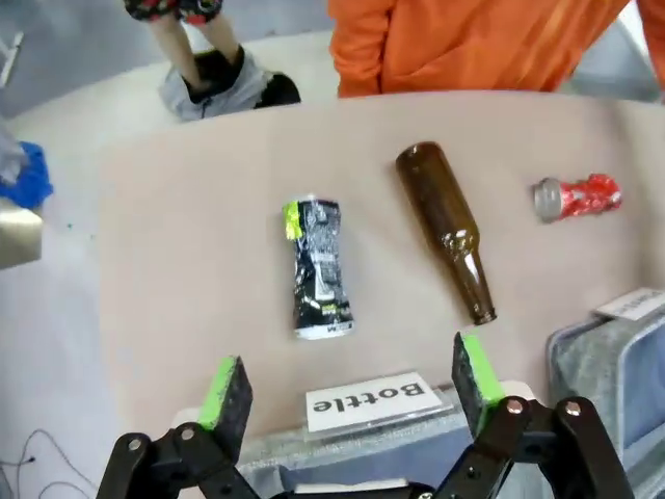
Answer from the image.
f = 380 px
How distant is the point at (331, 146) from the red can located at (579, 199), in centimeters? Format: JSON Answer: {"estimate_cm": 30}
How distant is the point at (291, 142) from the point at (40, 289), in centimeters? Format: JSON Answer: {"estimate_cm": 120}
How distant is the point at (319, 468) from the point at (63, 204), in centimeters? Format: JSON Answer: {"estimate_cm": 131}
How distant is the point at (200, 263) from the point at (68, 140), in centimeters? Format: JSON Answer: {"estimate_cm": 132}
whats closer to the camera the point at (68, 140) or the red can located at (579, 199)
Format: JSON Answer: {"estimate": "red can located at (579, 199)"}
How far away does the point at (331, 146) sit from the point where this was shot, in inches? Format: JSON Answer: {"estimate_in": 16}
